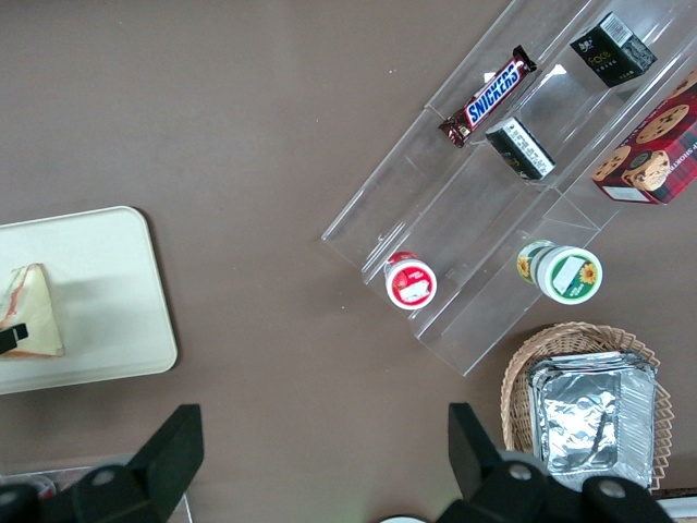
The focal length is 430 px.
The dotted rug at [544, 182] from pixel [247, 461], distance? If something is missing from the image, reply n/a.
n/a
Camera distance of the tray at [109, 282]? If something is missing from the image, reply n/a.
Estimated at 0.635 m.
